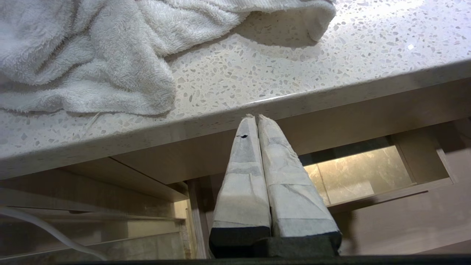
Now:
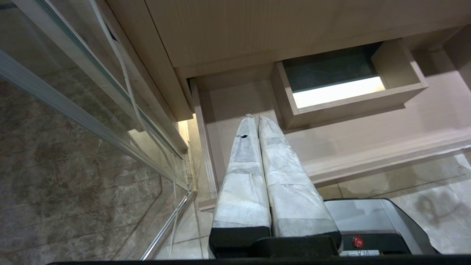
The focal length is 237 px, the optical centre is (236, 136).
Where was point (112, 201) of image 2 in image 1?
out of view
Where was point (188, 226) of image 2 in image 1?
out of view
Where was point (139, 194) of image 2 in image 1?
out of view
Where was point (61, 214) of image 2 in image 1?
out of view
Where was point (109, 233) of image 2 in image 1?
out of view
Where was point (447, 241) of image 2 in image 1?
out of view
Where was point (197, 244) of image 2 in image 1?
out of view
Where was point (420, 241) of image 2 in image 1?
out of view
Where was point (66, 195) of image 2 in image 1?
out of view
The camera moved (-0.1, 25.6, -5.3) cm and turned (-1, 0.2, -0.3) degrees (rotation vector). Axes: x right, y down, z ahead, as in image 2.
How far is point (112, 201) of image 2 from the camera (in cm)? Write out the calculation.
Same point in image 1: out of view, so can't triangulate
Estimated depth ≈ 89.2 cm
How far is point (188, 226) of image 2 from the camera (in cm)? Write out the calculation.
Same point in image 1: out of view, so can't triangulate
Estimated depth ≈ 88.4 cm
